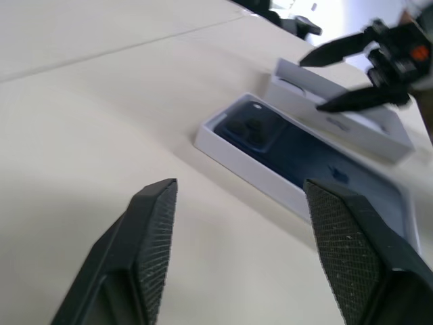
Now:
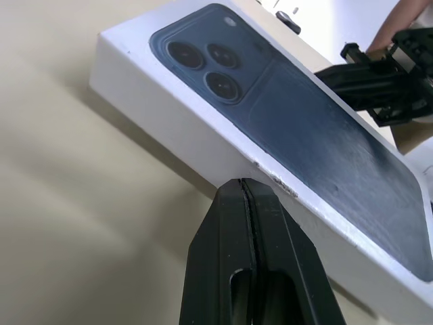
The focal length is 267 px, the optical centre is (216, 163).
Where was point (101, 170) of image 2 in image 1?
[195, 202]
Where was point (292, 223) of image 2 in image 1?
on the gripper
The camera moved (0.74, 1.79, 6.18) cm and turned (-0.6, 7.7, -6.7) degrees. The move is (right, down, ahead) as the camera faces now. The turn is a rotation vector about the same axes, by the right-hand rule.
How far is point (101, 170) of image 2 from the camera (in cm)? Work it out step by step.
Same point in image 1: (195, 202)
Lens distortion: small
With the camera's turn undone = (195, 202) rotated by (0.6, -7.7, 6.7) degrees = (154, 195)
Shift in x = 154 - 101 = 53 px
Pixels from centre = 154 - 216 = -62 px
Depth = (focal length * move right - pixels from centre * move ahead) / shift = (267 * 0.74 - (-62) * 6.18) / 53 = (197.58 - (-383.16)) / 53 = 580.74 / 53 = 11.0 cm
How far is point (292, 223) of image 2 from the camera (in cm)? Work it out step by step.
Same point in image 1: it moves with the camera, so can't triangulate
Estimated depth: about 6.8 cm
